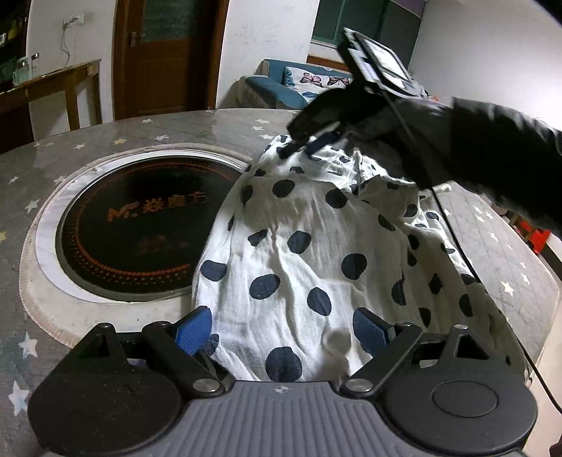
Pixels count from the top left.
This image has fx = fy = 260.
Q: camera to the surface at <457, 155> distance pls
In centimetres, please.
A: 19.0 cm
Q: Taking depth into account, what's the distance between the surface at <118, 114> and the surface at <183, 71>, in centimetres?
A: 66.8 cm
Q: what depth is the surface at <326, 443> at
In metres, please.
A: 0.044 m
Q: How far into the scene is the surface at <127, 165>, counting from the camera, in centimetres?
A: 30.1 cm
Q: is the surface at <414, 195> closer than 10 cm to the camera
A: no
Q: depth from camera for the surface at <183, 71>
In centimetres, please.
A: 177.6 cm
